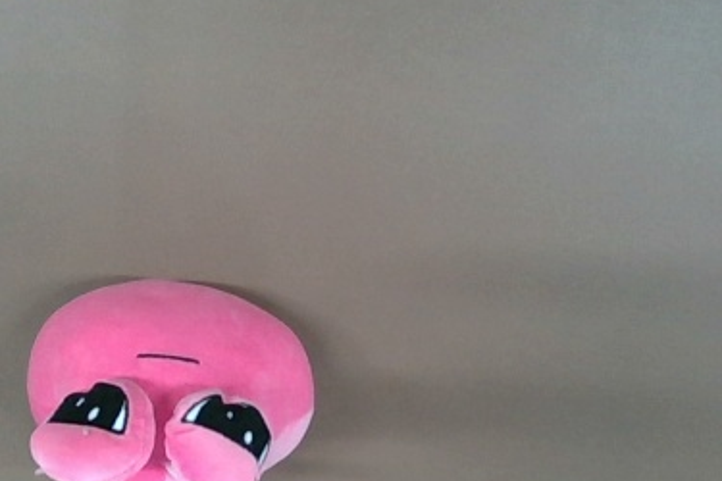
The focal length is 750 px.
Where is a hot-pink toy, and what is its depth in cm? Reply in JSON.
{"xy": [170, 389], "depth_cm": 40.0}
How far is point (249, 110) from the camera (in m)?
0.499
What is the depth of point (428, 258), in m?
0.528
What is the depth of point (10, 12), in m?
0.481
